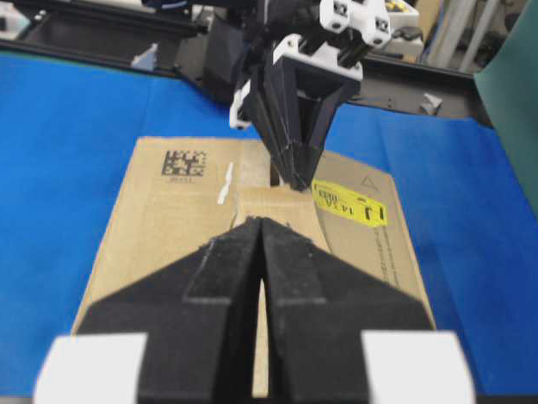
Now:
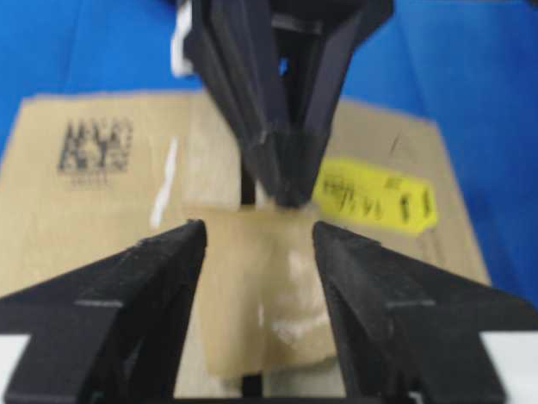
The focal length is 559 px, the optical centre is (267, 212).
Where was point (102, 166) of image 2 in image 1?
[188, 172]
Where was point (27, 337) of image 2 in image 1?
on the gripper
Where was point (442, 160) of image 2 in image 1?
[394, 193]
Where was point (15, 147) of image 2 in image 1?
[135, 160]
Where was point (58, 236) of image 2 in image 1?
[163, 204]
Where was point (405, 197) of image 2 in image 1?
[368, 208]
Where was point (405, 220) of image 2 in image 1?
[367, 218]
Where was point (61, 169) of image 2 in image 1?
[163, 172]
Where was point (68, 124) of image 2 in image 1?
[167, 150]
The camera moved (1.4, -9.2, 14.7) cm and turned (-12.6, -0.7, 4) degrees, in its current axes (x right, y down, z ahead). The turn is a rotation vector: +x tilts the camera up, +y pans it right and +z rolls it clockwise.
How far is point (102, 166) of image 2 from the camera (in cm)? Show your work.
Match in image 1: (188, 172)
Lens distortion: small
With the camera's turn undone = (188, 172) rotated by (12.6, 0.7, -4) degrees = (185, 50)
Disparity in y = 50 − 166 = -116 px
Pixels from centre = 50 − 212 = -162 px
Depth = (focal length × move down − pixels from centre × move ahead) ÷ disparity = (559 × (-9.2) − (-162) × 14.7) ÷ (-116) = (-5142.8 − (-2381.4)) ÷ (-116) = -2761.4 ÷ (-116) = 23.8 cm
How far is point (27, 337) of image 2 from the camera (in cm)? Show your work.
Match in image 1: it moves with the camera, so can't triangulate
Estimated depth ≈ 8.4 cm
